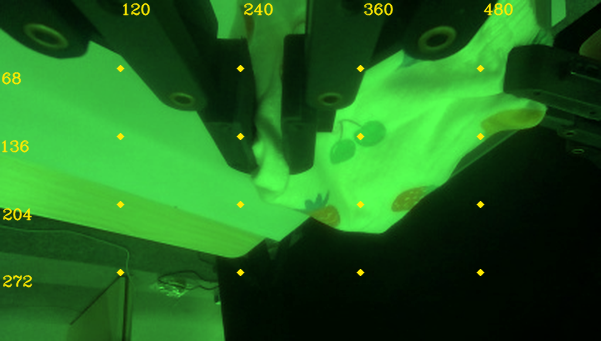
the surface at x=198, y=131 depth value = 32.5 cm
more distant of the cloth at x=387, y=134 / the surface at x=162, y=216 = the surface at x=162, y=216
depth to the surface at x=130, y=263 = 152.6 cm
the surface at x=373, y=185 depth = 15.5 cm
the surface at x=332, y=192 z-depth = 14.8 cm
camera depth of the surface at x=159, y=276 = 168.6 cm
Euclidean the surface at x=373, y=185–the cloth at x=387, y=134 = 3.0 cm
